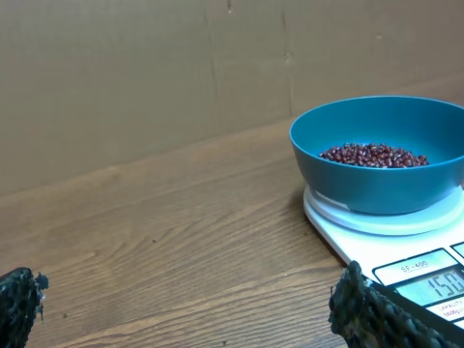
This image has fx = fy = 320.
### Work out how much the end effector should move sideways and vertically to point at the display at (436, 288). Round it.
Right 19 cm, down 11 cm

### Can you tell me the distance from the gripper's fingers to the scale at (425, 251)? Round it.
27 cm

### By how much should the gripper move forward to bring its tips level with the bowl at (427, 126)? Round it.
25 cm

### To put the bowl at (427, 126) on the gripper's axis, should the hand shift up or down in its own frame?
Down

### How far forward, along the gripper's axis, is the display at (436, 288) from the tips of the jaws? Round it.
11 cm

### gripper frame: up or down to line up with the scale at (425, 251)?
Down

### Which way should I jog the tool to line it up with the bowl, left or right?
Right

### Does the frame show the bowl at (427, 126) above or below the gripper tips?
Above

